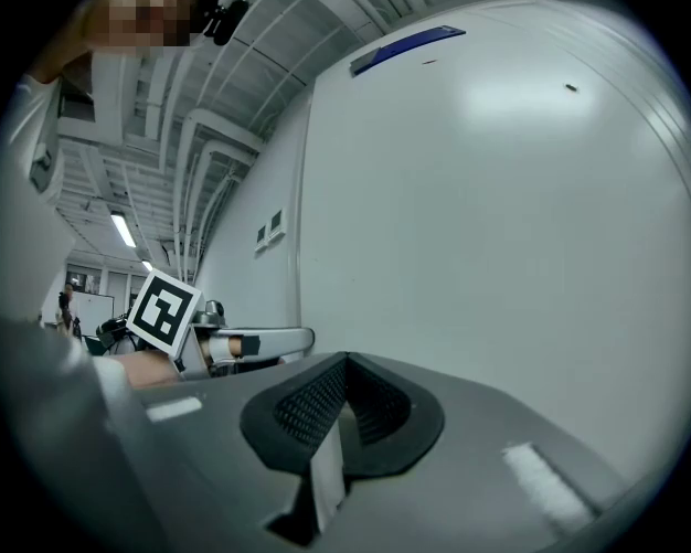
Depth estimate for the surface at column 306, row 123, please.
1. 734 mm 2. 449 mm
2
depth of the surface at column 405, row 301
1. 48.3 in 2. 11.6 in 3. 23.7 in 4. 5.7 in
4
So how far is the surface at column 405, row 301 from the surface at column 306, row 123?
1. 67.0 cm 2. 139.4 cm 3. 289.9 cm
1
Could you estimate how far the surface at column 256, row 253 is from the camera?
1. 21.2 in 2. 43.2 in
1
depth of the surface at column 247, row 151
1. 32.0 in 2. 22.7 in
1
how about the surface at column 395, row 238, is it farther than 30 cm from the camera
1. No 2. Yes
1
